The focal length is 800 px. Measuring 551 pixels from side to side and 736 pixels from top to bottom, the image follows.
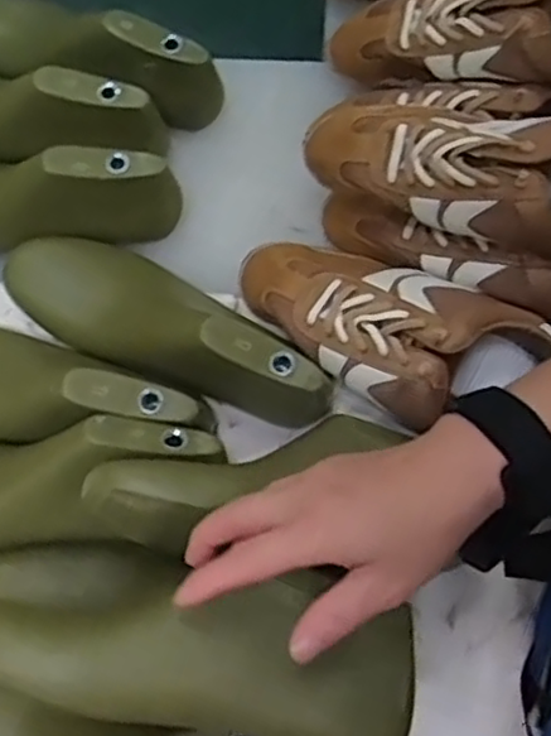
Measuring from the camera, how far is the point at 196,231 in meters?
0.64

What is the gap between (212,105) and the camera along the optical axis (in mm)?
626

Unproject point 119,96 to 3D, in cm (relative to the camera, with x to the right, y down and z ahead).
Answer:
(-11.4, -19.8, 55.9)

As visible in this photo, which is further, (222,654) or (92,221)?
(92,221)

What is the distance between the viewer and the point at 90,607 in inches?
20.58

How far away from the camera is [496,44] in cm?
57.4

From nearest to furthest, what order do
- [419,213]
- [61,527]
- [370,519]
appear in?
[370,519], [61,527], [419,213]

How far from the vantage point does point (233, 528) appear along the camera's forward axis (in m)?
0.41

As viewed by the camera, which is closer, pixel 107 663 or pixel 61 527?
pixel 107 663

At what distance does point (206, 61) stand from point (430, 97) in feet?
0.56

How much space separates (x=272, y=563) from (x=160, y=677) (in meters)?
0.09

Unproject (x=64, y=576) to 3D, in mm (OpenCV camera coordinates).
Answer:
(-138, 134, 521)

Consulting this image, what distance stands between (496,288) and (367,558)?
26.2 cm

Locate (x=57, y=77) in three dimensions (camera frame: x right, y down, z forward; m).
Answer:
(-0.157, -0.210, 0.550)

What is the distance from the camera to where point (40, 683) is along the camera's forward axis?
1.294 ft

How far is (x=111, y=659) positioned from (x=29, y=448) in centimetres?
16.0

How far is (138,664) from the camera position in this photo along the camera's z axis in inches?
15.92

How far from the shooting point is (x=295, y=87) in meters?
0.67

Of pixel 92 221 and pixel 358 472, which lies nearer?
pixel 358 472

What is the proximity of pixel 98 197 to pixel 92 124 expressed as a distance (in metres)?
0.06

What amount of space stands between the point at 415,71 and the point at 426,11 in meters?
0.04

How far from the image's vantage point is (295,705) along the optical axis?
414 mm

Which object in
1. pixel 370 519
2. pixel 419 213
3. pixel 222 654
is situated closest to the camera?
pixel 370 519
